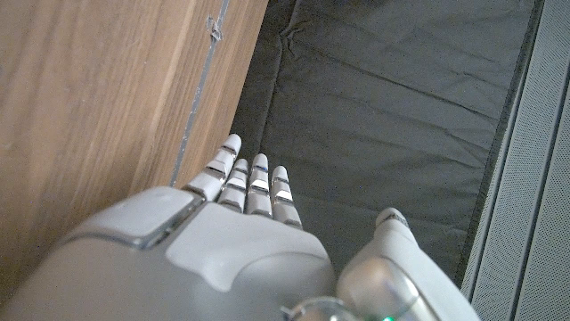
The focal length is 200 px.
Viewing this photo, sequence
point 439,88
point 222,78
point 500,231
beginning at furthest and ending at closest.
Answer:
point 500,231, point 439,88, point 222,78

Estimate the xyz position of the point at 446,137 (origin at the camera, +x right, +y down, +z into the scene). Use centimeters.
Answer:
(51.8, -9.0, 64.8)

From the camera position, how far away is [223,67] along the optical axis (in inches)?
14.07

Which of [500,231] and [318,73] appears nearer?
[318,73]

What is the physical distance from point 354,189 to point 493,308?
4.046 feet

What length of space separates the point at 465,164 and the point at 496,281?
3.094 feet

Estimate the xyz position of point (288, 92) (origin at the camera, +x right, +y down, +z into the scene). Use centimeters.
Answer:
(-0.1, -20.2, 57.5)

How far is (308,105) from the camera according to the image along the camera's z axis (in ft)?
1.917

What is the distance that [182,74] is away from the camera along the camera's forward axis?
230 mm

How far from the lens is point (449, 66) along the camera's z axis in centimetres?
63.8

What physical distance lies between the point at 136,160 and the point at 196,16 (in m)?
0.162

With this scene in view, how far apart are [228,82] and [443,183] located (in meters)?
0.714

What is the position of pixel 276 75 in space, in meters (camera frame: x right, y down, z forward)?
(-0.034, -0.244, 0.568)

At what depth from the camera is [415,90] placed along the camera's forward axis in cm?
62.6

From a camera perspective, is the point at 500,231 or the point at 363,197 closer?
the point at 363,197

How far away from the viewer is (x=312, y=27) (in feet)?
1.891

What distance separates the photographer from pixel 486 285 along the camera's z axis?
1143mm

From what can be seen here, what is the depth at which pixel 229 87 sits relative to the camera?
427 mm

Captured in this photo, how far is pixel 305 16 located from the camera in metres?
0.573

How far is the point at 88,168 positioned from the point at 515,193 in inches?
68.50

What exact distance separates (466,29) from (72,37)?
940mm

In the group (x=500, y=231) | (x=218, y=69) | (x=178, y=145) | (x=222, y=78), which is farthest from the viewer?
(x=500, y=231)

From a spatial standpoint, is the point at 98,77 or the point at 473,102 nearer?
the point at 98,77
